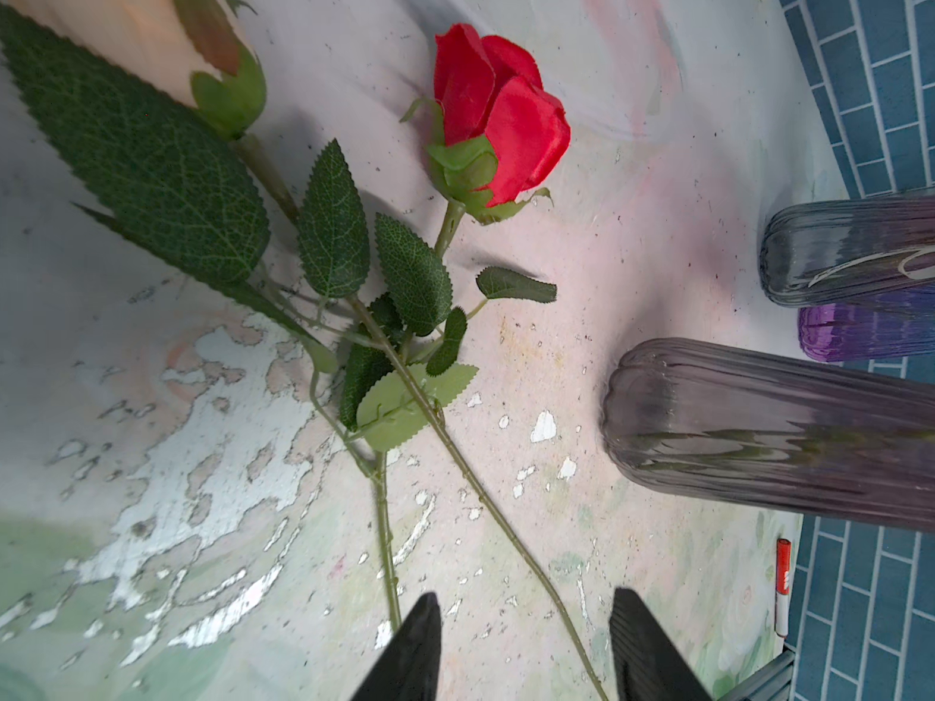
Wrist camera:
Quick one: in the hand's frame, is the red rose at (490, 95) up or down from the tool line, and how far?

109 millimeters up

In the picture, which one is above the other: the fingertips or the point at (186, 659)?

the fingertips

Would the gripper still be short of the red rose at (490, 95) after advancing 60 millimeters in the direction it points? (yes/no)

yes

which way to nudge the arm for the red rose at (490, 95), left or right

left

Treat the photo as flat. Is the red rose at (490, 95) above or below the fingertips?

above

